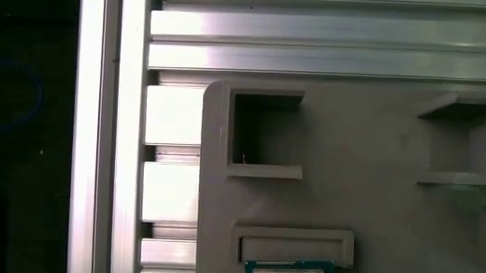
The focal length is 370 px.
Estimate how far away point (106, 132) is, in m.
0.19
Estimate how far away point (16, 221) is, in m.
1.04
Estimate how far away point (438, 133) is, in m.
0.19
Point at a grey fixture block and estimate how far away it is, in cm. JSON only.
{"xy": [482, 133], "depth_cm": 17.4}
